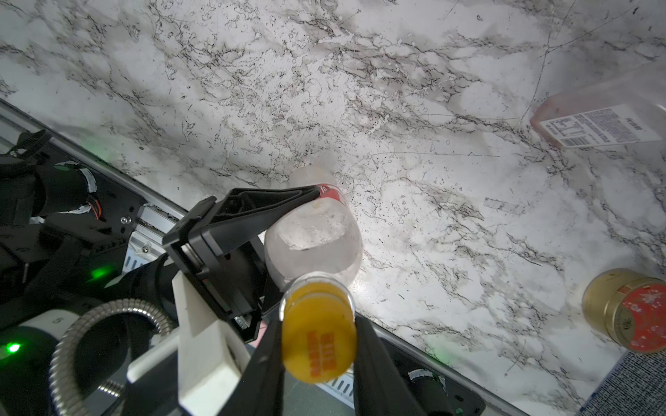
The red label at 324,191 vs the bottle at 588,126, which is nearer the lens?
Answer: Checking the red label at 324,191 against the bottle at 588,126, the one with less depth is the red label.
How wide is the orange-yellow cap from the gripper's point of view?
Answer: The orange-yellow cap measures 2.5 centimetres across.
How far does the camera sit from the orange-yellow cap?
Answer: The orange-yellow cap has a depth from the camera of 7.9 centimetres.
